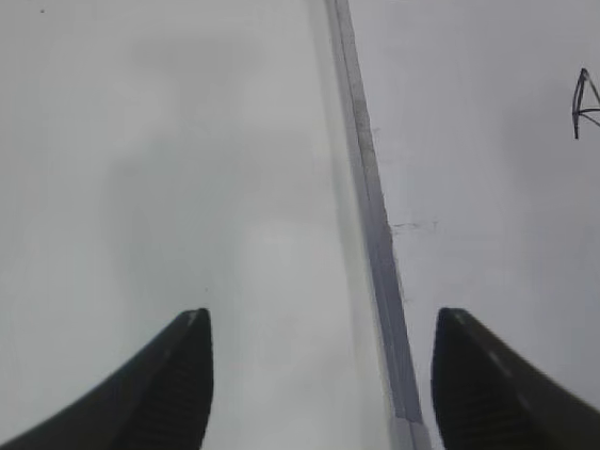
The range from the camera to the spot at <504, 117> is thirty-nine centimetres.
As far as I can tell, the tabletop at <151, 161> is forty centimetres from the camera.
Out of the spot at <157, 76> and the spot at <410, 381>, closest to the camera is the spot at <410, 381>.
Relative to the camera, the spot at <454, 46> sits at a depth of forty-two centimetres.
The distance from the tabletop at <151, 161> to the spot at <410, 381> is twenty-four centimetres.
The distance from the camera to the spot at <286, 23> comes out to forty-five centimetres.
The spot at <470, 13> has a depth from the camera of forty-three centimetres.
